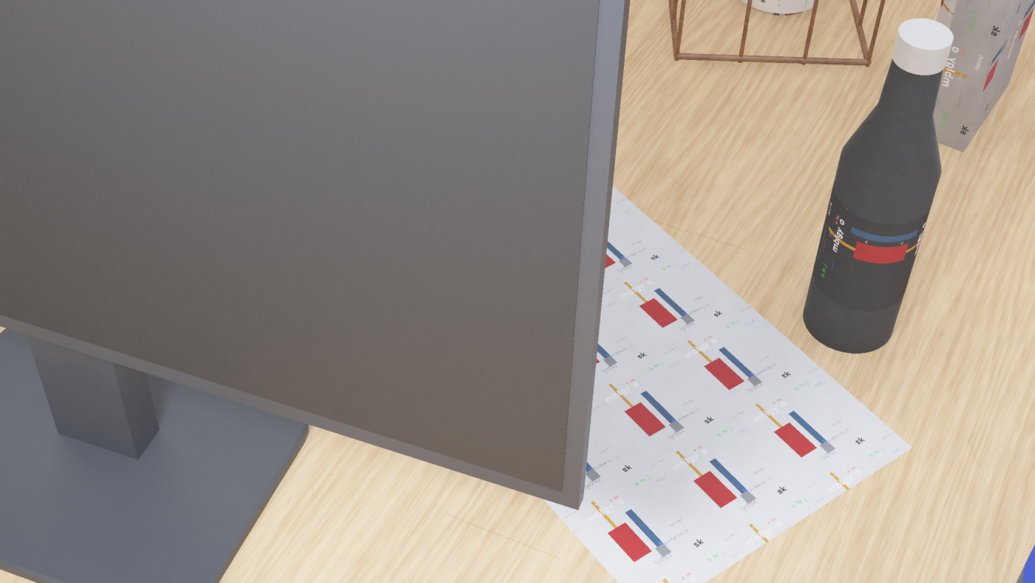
Q1. From the camera's point of view, is the surface at 616,379 more than 73 inches away? Yes or no?
A1. no

Q2. What's the distance from my viewpoint to the bottle near 880,200? Tell me briefly.
A2. Roughly 33.4 inches from the viewpoint.

Q3. Give an estimate of the distance between the surface at 616,379 and the bottle near 880,200. Tell me briefly.
A3. Just about 7.9 inches.

Q4. distance from camera to the surface at 353,129? Tell me briefly.
A4. That's 23.2 inches.

Q5. In terms of depth, which comes first from the camera: the surface at 945,578 or the surface at 676,313? Tell me briefly.
A5. The surface at 945,578 is in front.

Q6. Give me the depth of the surface at 268,417. Tell me briefly.
A6. 34.6 inches.

